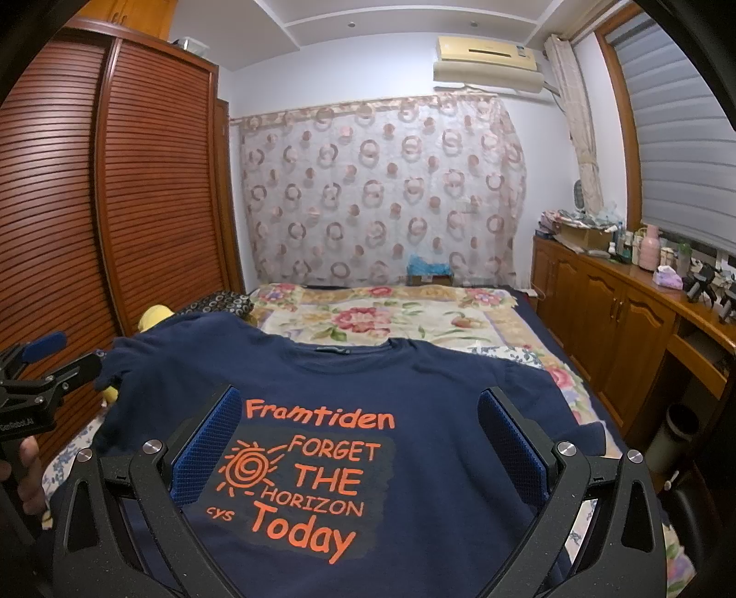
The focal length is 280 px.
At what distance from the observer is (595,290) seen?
1132 mm

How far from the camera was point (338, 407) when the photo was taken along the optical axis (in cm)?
33.1

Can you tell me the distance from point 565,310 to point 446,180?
124.9cm

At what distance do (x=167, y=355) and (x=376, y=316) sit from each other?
3.248ft

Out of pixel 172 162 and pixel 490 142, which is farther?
pixel 490 142

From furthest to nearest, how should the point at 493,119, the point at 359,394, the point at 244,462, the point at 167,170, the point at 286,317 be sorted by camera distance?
the point at 493,119
the point at 286,317
the point at 167,170
the point at 359,394
the point at 244,462

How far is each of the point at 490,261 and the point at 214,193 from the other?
192.1 centimetres

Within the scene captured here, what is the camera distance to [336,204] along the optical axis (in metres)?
2.08

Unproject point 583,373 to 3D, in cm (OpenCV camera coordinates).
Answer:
(128.4, 39.2, 122.7)

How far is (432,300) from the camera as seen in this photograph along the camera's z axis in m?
1.39

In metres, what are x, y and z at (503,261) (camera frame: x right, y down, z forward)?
(1.108, -0.345, 1.981)

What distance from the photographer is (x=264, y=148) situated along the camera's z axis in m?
1.97

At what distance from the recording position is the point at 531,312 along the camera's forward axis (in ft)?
3.91

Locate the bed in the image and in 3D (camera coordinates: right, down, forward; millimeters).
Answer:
(405,318), at (198, 54, 1232)

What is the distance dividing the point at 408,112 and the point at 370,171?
563 millimetres

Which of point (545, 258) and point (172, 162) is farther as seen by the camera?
point (545, 258)

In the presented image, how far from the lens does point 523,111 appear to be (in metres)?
1.54

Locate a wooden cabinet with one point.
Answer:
(612, 322)

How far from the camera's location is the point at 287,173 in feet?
6.66

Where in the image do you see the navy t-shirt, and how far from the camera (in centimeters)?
(428, 414), 30.5 centimeters
